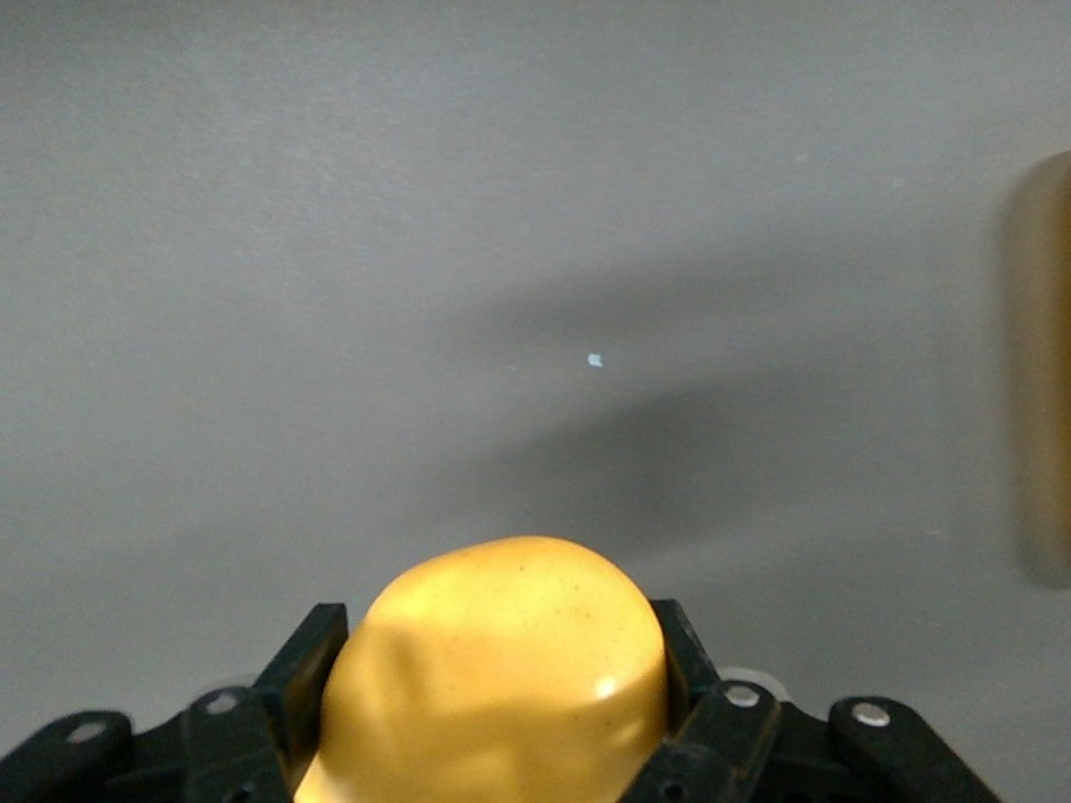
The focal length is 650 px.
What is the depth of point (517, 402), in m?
0.343
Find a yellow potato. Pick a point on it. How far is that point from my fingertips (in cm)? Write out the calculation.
Where the fingertips would meet: at (500, 653), depth ~ 16.4 cm
Yellow potato: at (499, 678), depth ~ 11.9 cm
Ahead = object depth - fingertip depth = 11.9 - 16.4 = -4.5 cm
Right of the fingertips ~ 0.3 cm
Down from the fingertips ~ -1.3 cm
Straight-line distance = sqrt(ahead**2 + right**2 + down**2) = sqrt((-4.5)**2 + 0.3**2 + (-1.3)**2) = 4.7 cm
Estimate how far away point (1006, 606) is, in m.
0.405
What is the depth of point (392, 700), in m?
0.121
